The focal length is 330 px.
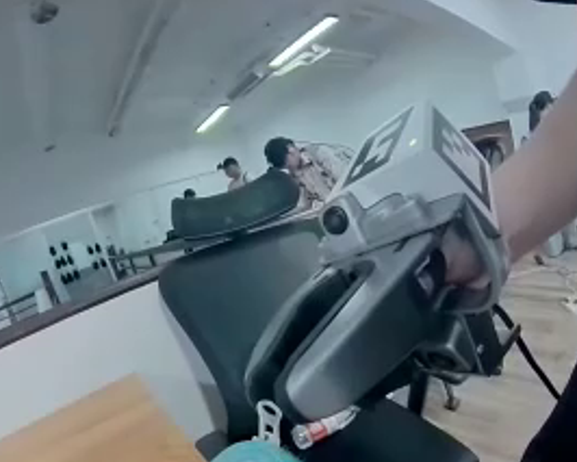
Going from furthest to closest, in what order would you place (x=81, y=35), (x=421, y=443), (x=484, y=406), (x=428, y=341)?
(x=81, y=35)
(x=484, y=406)
(x=421, y=443)
(x=428, y=341)

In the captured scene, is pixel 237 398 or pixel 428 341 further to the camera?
pixel 237 398

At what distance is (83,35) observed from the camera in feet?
9.293

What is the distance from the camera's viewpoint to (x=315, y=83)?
193.32 inches

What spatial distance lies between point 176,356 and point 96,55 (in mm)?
3775

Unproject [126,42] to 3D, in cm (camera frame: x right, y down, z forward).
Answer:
(-165.9, -212.1, 325.1)

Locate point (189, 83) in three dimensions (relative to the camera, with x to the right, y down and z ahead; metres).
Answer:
(-1.355, -2.156, 4.601)

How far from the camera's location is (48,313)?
68.6 cm

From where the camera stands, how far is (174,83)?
4.457 meters

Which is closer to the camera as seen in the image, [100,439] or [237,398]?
[100,439]

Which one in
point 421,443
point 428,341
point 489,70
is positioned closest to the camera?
point 428,341

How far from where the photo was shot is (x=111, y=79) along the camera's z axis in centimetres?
378.2

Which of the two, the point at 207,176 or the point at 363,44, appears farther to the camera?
the point at 207,176

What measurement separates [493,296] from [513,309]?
2.487 metres

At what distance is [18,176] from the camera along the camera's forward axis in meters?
4.107

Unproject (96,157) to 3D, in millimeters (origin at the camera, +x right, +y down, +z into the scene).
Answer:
(-2970, -1291, 4817)

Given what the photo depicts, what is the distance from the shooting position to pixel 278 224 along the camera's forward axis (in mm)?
965

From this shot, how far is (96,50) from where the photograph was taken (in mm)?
3152

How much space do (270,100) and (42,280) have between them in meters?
4.535

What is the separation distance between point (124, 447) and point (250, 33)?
4.350m

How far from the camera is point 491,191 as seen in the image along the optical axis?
0.184 meters

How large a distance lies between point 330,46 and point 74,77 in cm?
307.0

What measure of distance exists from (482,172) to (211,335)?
760mm
